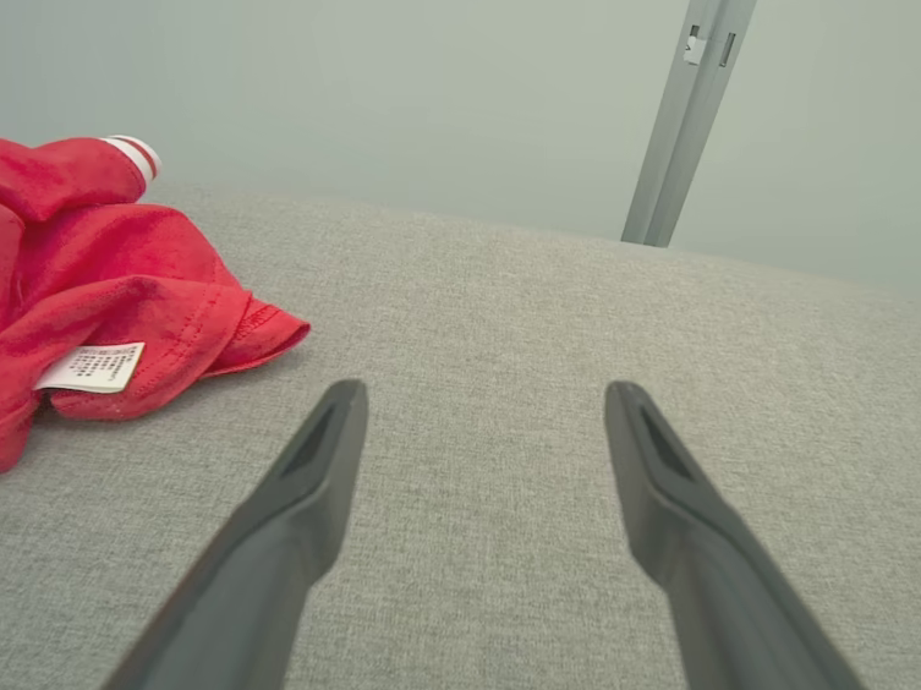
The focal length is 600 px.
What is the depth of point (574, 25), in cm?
59.8
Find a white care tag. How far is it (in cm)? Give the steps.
Location: (94, 370)
Endpoints: (46, 373), (135, 367)
Size in pixels = sqrt((135 - 46)^2 + (373 - 367)^2) = 89 px
Real size ≈ 2.9 cm
Depth = focal length * real size / size in pixels = 600 * 2.9 / 89 = 19.6 cm
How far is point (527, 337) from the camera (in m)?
0.30
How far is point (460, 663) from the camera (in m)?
0.17
